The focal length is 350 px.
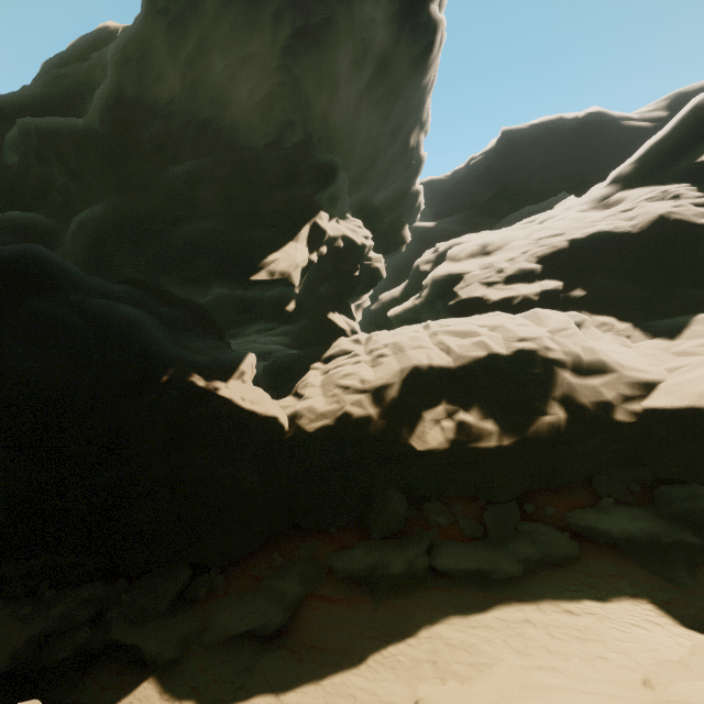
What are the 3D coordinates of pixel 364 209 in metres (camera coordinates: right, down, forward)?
(1.07, -12.06, 29.81)

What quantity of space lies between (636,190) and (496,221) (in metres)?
21.7

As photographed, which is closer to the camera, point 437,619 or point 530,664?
point 530,664

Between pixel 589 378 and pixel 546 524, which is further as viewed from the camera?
pixel 589 378

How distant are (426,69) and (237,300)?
2215cm

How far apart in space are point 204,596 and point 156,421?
5.35 meters

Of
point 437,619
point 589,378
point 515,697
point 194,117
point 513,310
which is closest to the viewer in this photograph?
point 515,697

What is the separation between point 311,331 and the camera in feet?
58.1

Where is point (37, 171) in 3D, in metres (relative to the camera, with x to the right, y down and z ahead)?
(-17.04, -9.82, 19.09)

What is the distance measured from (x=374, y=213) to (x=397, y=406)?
22.4 metres

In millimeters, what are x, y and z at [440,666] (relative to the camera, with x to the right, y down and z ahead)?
(1861, 6601, 7398)

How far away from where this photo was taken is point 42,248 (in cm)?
939

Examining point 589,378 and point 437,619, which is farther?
point 589,378

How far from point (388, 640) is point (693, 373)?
38.8ft

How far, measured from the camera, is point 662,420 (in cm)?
1046

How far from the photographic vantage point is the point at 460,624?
8250 millimetres

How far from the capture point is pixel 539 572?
9148mm

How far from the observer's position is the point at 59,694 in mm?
8219

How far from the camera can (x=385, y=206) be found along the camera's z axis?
31.6 meters

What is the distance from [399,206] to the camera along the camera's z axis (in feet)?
106

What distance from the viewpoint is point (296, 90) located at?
57.2 feet

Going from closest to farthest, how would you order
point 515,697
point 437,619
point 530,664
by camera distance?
point 515,697 → point 530,664 → point 437,619

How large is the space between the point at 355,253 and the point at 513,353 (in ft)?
31.6
